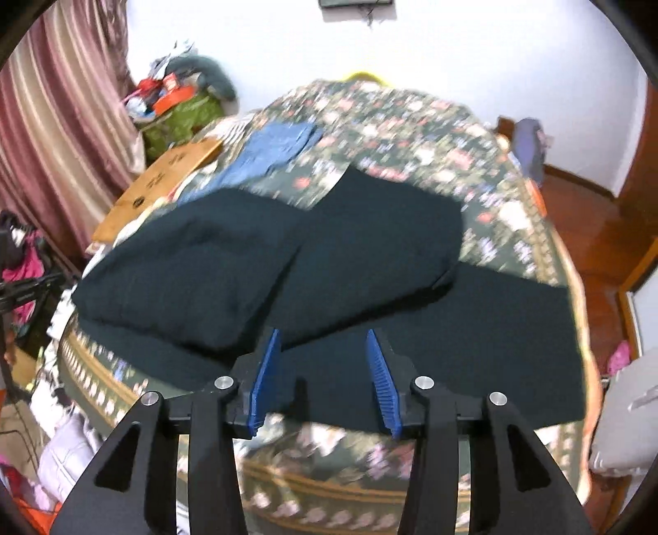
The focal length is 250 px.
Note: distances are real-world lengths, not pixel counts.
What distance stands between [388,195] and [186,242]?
0.792ft

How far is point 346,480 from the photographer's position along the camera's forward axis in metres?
0.116

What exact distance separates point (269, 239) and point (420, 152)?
0.341 meters

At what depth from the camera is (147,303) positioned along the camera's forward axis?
0.197 m

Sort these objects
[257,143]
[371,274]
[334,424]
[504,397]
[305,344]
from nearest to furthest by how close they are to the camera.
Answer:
[504,397] → [334,424] → [305,344] → [371,274] → [257,143]

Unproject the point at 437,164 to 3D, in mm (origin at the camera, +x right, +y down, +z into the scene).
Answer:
(204, -191, 383)

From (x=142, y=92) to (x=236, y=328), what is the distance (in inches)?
84.63

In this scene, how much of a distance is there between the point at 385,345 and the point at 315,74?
1.647 meters

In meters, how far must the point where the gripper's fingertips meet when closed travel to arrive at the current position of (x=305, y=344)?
0.059

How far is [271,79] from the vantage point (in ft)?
4.130

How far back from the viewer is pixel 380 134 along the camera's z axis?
0.492m

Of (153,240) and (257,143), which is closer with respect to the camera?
(153,240)

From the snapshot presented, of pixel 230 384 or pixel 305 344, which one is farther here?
pixel 305 344

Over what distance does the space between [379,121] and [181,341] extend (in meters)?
0.618

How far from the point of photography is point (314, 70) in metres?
1.171

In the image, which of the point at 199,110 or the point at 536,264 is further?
the point at 199,110

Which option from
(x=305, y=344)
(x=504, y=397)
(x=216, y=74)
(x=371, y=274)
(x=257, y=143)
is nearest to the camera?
(x=504, y=397)

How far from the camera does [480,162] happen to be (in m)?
0.361

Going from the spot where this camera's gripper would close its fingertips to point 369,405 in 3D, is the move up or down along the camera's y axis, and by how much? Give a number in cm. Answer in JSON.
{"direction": "down", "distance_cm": 5.3}

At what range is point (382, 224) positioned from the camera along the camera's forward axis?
26.6cm

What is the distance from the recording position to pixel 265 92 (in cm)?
134.5

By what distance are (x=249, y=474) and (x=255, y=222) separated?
0.235m

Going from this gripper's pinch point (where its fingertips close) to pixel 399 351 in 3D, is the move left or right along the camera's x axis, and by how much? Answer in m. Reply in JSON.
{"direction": "right", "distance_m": 0.058}

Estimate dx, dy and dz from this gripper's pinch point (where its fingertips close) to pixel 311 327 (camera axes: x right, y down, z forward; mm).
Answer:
(-9, 5, 62)

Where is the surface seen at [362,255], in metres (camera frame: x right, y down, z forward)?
(0.039, -0.017, 0.238)

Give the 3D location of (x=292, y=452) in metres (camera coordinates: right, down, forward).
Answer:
(-0.018, 0.109, 0.125)

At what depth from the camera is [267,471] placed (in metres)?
0.114
